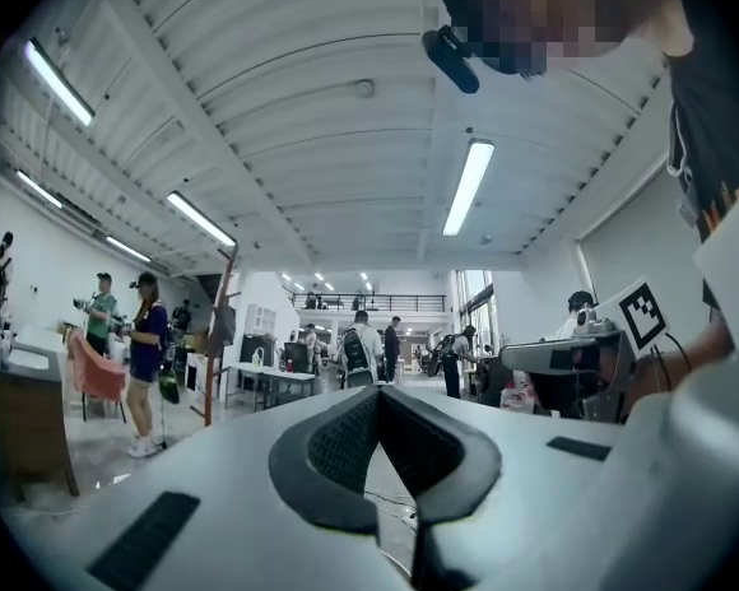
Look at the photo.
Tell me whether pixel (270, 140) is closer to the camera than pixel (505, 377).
yes
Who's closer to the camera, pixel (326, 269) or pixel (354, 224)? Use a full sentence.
Between pixel (326, 269) and pixel (354, 224), the one more in the foreground is pixel (354, 224).
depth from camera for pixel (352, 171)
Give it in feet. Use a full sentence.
In camera coordinates, pixel (352, 171) has a depth of 5.6 feet.
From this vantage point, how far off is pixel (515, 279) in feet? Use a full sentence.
The distance between the camera and pixel (515, 279) comes out to 10.5 feet.
